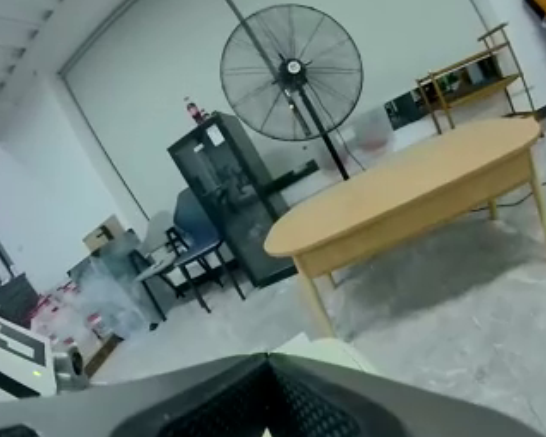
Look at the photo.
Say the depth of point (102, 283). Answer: 1.84 metres
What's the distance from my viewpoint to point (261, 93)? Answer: 1.40 metres
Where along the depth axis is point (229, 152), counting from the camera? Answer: 1.39 metres
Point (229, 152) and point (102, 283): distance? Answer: 1.51 metres
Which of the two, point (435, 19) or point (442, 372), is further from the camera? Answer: point (435, 19)
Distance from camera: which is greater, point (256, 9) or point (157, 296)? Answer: point (157, 296)
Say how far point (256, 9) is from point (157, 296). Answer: 2.50 metres
